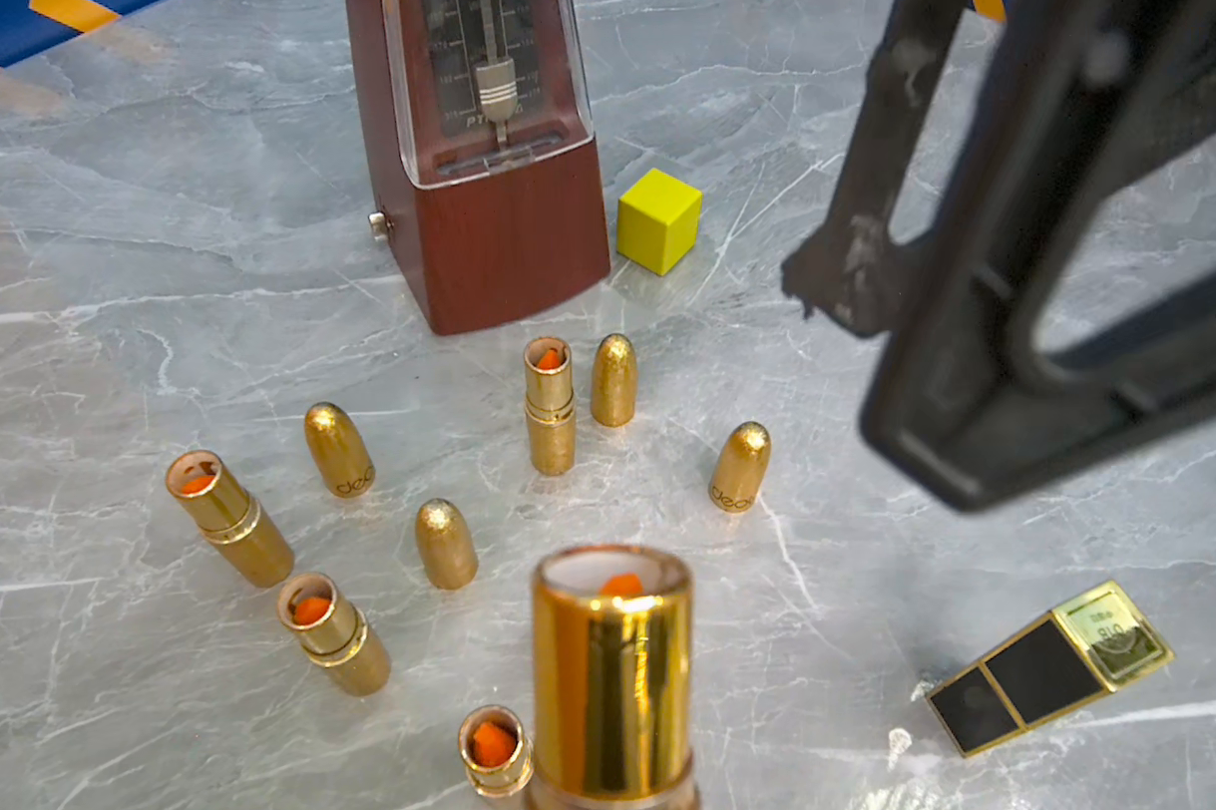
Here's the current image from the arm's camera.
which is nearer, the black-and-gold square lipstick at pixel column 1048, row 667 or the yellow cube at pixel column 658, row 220 black-and-gold square lipstick
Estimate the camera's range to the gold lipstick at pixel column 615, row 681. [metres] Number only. 0.062
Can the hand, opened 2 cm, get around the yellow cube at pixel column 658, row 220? No
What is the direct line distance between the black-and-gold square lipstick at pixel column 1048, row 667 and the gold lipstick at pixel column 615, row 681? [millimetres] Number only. 171
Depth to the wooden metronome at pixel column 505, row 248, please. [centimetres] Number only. 28.8
